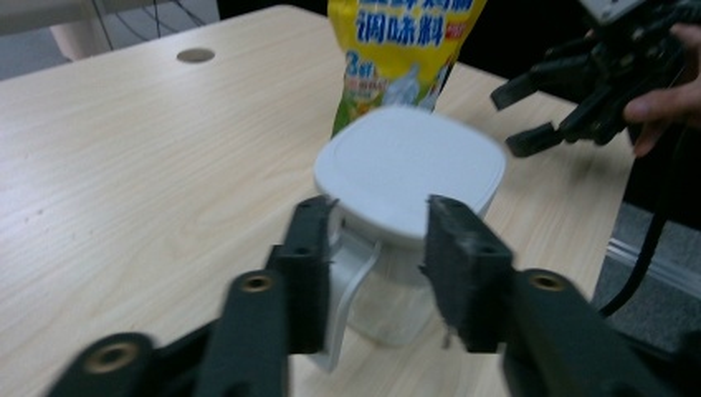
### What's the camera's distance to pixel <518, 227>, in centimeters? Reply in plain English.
From the viewpoint of this photo, pixel <518, 227> is 29.5cm away.

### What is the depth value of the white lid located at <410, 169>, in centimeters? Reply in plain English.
The depth of the white lid located at <410, 169> is 16.3cm.

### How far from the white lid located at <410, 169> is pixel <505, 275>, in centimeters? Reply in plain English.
Between pixel <505, 275> and the white lid located at <410, 169>, the distance is 9.4cm.

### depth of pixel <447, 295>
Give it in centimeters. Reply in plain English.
Measured from the camera, pixel <447, 295> is 8.7cm away.

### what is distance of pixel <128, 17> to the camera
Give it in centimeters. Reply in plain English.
The estimated depth of pixel <128, 17> from the camera is 171.8cm.

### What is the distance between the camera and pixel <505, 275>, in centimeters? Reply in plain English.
From the lens, pixel <505, 275> is about 7.4cm away.

